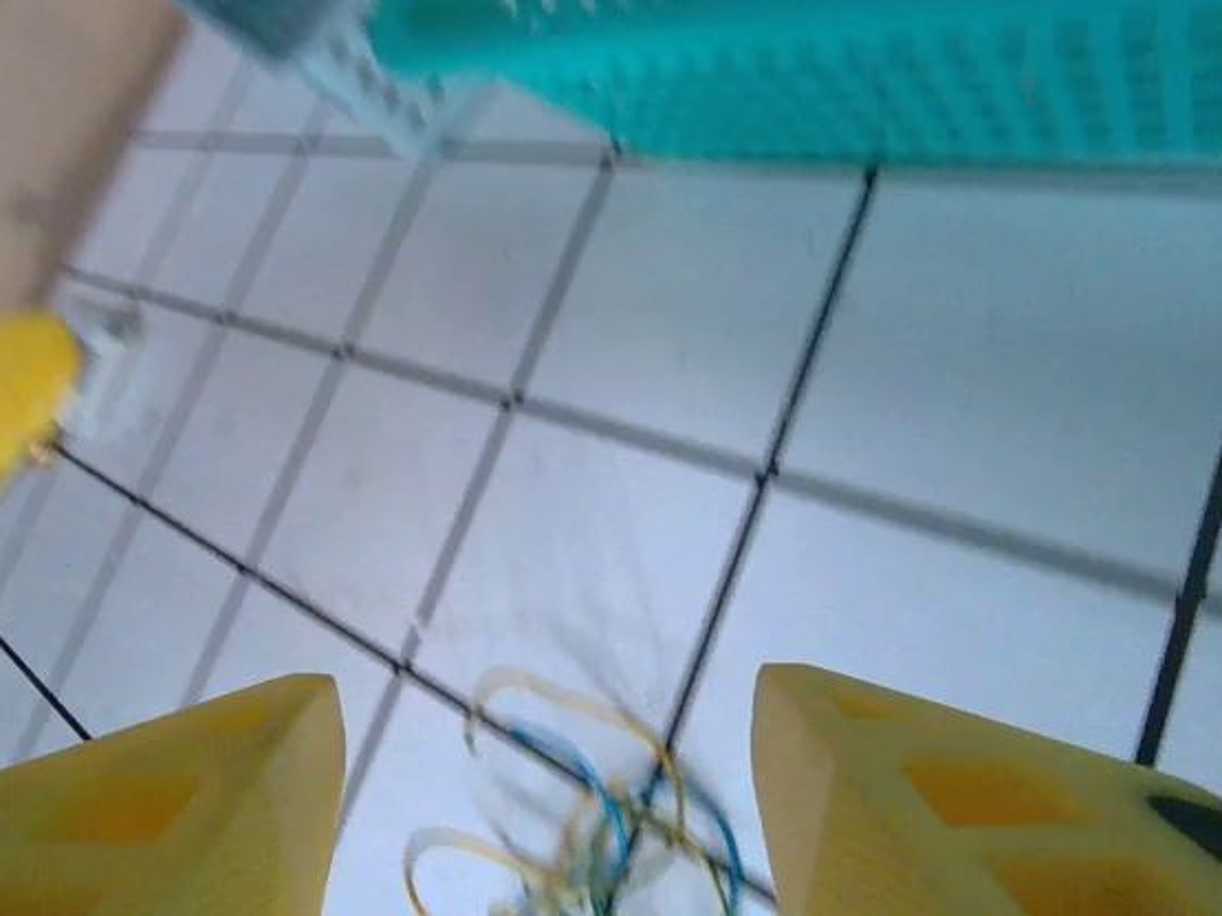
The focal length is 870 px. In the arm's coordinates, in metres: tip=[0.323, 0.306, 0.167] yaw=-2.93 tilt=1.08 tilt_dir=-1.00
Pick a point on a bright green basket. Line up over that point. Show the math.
Bright green basket: at (712, 7)
Going straight down, the gripper lands at: (897, 800)
Gap right in the image ≈ 0.022 m, after correcting for the viewing angle (in raw pixels, the point is left of the landing spot)
Gap up in the image ≈ 0.140 m
Image right, in the arm's axes = (cos(yaw), sin(yaw)) = (cos(-2.93), sin(-2.93)) = (-0.978, -0.210)
Image up, in the arm's axes = (-sin(yaw), cos(yaw)) = (0.210, -0.978)
Move = gap right × image right + gap up × image up = 0.022 × (-0.978, -0.210) + 0.140 × (0.210, -0.978) = (0.008, -0.142) m
Goal = tip + move = (0.323, 0.306) + (0.008, -0.142) = (0.331, 0.164) m
Distance to move = √(0.008² + (-0.142)²) = 0.142 m
Lined up before the move (within 0.02 m)? 0.142 ≥ 0.02, so no
